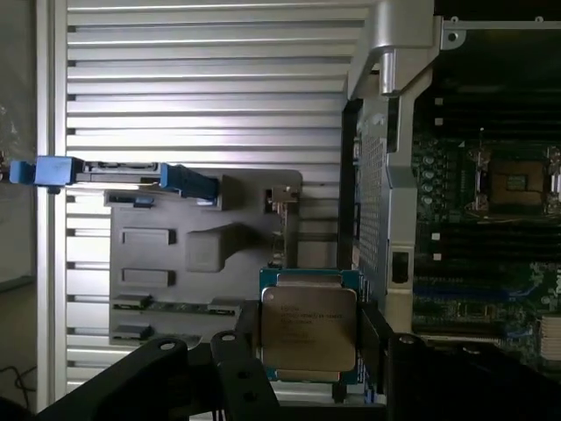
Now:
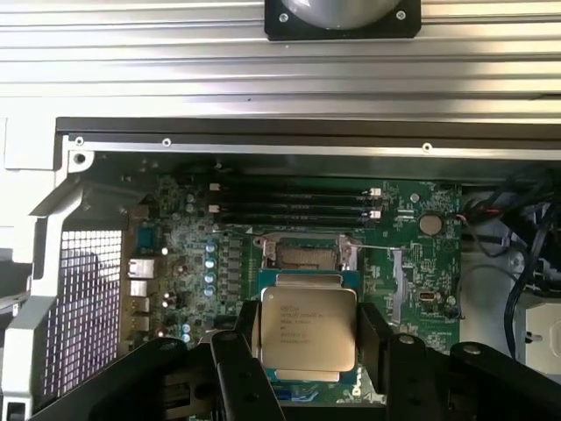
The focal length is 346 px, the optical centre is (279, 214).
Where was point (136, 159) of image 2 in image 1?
[464, 48]
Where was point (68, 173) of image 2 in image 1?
[440, 50]
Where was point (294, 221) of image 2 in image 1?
[504, 135]
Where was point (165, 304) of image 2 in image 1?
hidden
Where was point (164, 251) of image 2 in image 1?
hidden
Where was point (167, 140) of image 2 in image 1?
[540, 18]
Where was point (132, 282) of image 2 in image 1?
hidden
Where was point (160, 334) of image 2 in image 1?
hidden
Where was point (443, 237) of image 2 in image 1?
out of view
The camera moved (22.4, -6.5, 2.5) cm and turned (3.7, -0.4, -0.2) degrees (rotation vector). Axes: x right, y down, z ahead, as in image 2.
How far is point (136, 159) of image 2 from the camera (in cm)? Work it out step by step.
In image 1: (464, 48)
Lens distortion: small
Without the rotation = (464, 48) rotated by (-3.7, 0.4, 0.2) degrees = (462, 75)
Disparity in x = 462 - 136 = 326 px
Pixels from centre = 462 - 279 = 183 px
Depth = (focal length * move right - pixels from centre * move ahead) / disparity = (346 * 22.4 - 183 * 2.5) / 326 = (7750.4 - 457.5) / 326 = 7292.9 / 326 = 22.4 cm
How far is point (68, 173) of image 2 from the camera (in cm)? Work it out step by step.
In image 1: (440, 50)
Lens distortion: small
Without the rotation = (440, 50) rotated by (-3.7, 0.4, 0.2) degrees = (439, 77)
Disparity in x = 439 - 68 = 371 px
Pixels from centre = 439 - 279 = 160 px
Depth = (focal length * move right - pixels from centre * move ahead) / disparity = (346 * 22.4 - 160 * 2.5) / 371 = (7750.4 - 400) / 371 = 7350.4 / 371 = 19.8 cm
